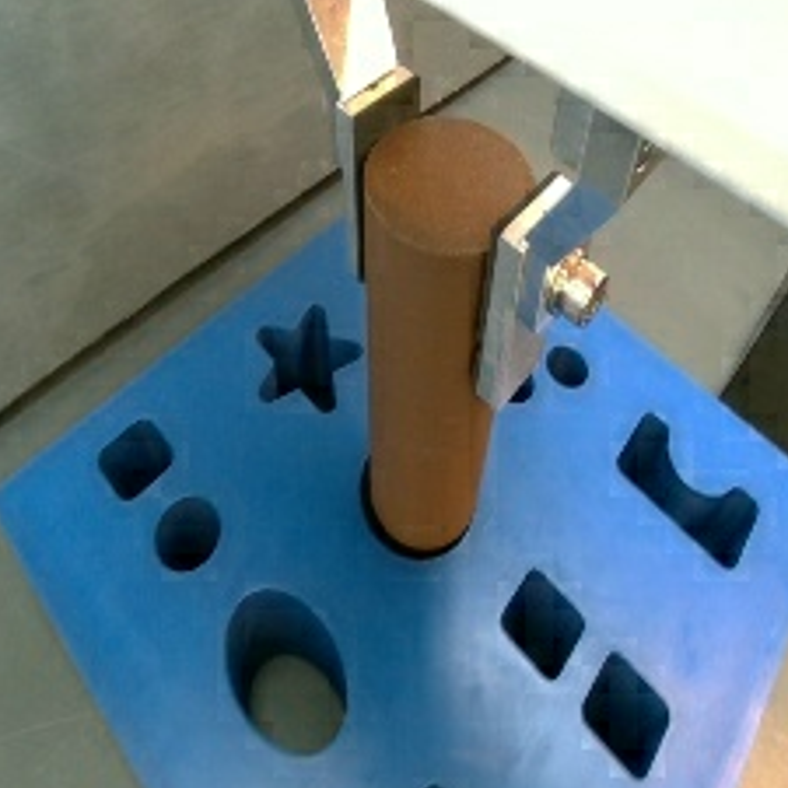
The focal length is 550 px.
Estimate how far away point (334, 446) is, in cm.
21.2
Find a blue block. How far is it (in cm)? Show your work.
Pixel: (590, 674)
Opposite edges: (24, 468), (763, 699)
Apparent size = sqrt((763 - 24)^2 + (699 - 468)^2) = 774 px
Physical size: about 26.3 cm
Distance from the camera = focal length * physical size / apparent size = 550 * 26.3 / 774 = 18.7 cm
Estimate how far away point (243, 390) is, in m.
0.221
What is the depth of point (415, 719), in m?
0.168
